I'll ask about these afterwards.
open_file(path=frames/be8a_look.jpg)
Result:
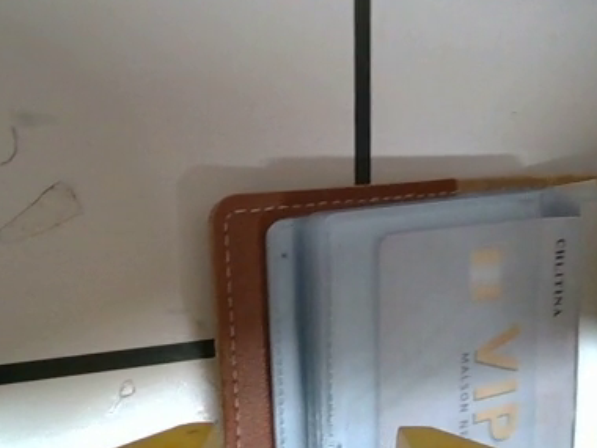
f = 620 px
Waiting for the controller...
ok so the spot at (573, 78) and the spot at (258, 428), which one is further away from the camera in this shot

spot at (573, 78)

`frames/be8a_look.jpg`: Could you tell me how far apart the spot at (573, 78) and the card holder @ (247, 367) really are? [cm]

10.5

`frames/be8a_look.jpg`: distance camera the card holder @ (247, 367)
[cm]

12.5

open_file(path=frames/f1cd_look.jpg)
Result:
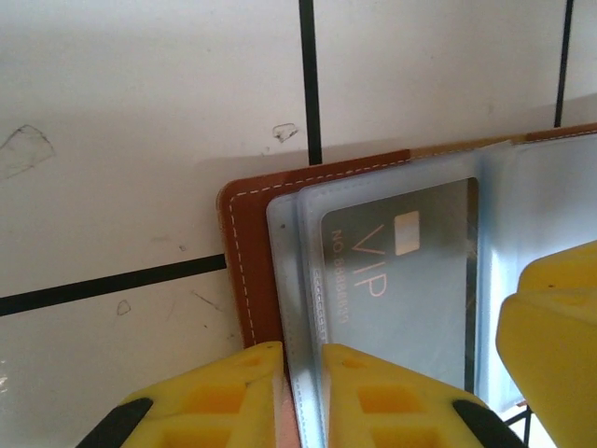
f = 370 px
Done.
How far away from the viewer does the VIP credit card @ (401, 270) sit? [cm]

10.1

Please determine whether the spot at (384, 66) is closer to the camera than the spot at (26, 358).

No.

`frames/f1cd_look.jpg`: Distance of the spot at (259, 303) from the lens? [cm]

9.0

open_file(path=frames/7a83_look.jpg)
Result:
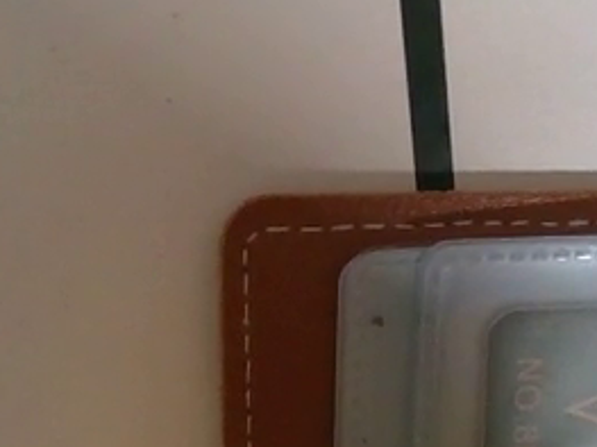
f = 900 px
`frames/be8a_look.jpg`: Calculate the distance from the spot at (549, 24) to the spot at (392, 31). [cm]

4.2

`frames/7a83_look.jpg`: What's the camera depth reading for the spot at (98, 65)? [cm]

8.3

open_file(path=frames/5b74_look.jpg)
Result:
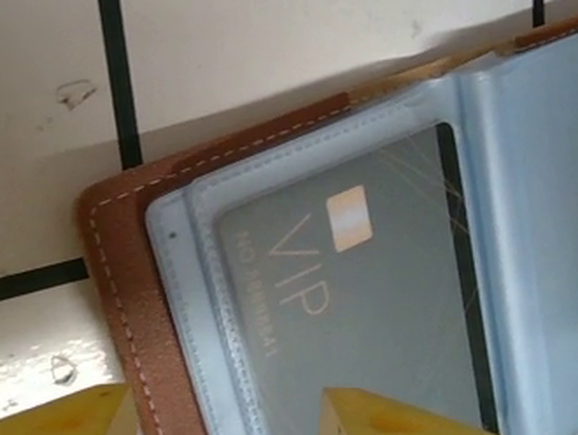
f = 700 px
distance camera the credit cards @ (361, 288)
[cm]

13.7

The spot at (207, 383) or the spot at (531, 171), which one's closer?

spot at (207, 383)

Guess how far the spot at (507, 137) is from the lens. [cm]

14.9

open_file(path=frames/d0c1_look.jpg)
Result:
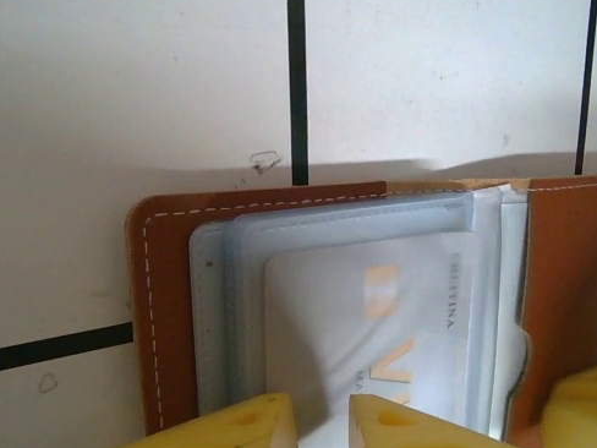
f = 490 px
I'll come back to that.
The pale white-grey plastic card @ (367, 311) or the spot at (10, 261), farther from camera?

pale white-grey plastic card @ (367, 311)

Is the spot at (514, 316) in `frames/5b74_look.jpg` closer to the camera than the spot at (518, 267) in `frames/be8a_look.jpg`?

No.

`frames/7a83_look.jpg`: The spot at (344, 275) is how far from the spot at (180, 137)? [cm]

2.1

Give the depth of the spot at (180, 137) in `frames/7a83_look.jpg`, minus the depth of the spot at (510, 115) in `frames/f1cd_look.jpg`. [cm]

-3.8

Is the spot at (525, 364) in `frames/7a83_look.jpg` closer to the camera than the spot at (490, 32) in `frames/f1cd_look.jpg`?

Yes.

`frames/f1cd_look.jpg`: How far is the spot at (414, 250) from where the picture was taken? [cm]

10.2

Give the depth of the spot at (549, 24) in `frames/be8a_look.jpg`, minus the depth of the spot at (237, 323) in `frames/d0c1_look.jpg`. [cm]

6.0

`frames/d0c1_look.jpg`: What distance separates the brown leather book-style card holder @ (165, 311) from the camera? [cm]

8.6

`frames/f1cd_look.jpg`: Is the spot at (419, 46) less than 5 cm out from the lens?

No.

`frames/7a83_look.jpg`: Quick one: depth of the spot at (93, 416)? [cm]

9.1

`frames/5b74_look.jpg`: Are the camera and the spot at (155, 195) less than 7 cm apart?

No.

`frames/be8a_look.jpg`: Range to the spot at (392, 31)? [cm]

13.4

